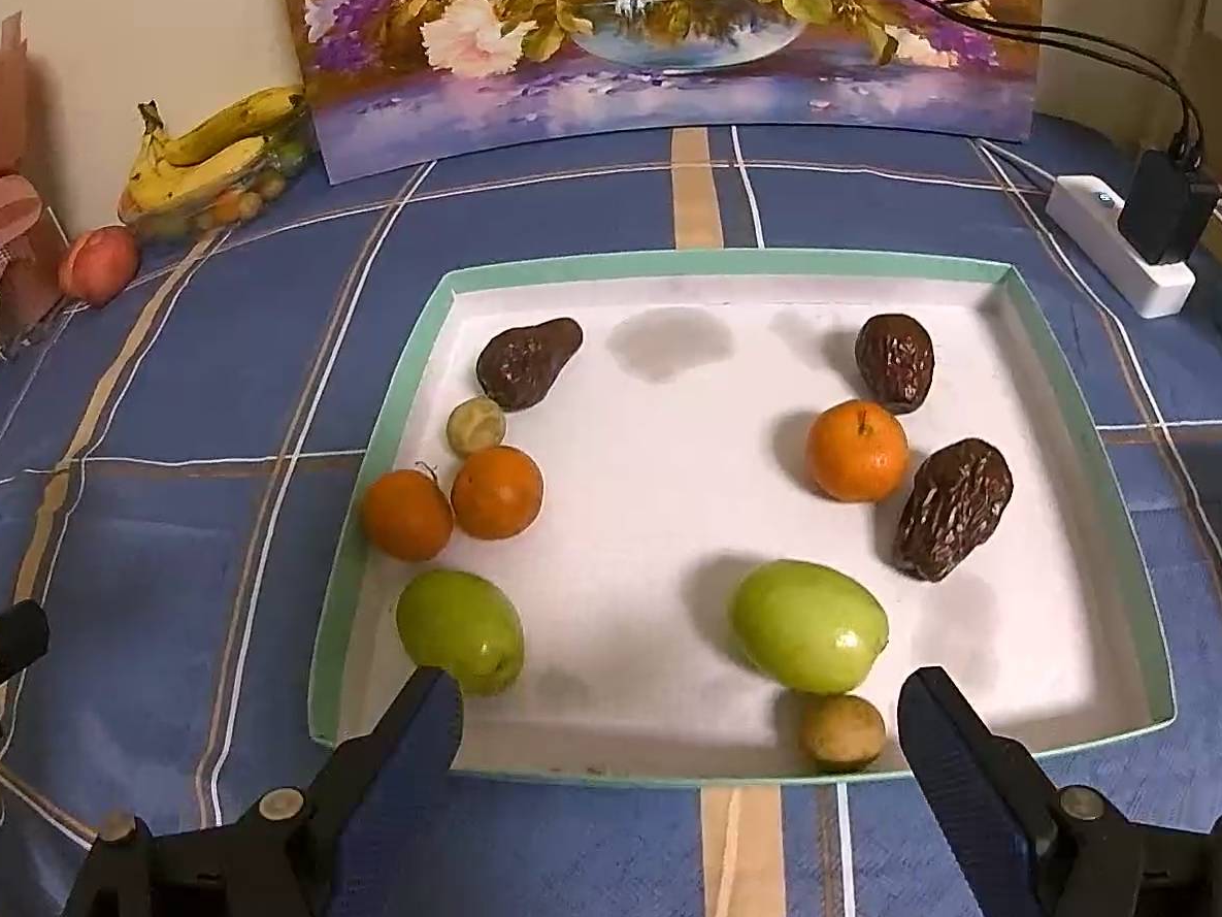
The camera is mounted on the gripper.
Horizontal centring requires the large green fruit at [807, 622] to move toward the left.
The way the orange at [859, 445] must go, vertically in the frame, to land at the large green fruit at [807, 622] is down.
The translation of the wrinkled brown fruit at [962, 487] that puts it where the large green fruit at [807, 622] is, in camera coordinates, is 6.2 cm to the left, 4.1 cm down and 2.5 cm back.
